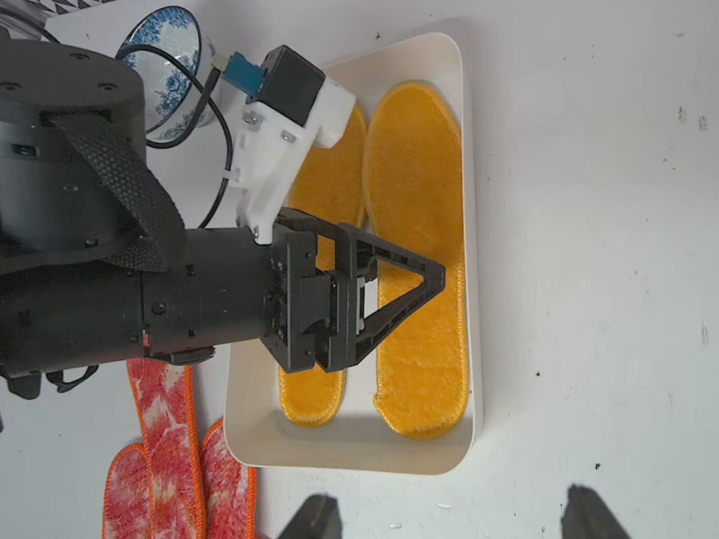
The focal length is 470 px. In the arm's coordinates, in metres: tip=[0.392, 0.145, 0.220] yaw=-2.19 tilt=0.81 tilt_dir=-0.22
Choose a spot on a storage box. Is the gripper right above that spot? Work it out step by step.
Storage box: at (350, 457)
Spot straight below the gripper: (549, 424)
Gap right in the picture ≈ -0.120 m
Gap up in the picture ≈ -0.021 m
Picture right, in the arm's axes = (cos(yaw), sin(yaw)) = (cos(-2.19), sin(-2.19)) = (-0.580, -0.814)
Picture up, in the arm's axes = (-sin(yaw), cos(yaw)) = (0.814, -0.580)
Move = gap right * picture right + gap up * picture up = -0.120 * (-0.580, -0.814) + (-0.021) * (0.814, -0.580) = (0.053, 0.110) m
New position = tip + move = (0.392, 0.145) + (0.053, 0.110) = (0.445, 0.255) m
Length of the move = sqrt(0.053^2 + 0.110^2) = 0.122 m
Lined up (within 0.02 m)? 0.122 >= 0.02, so no
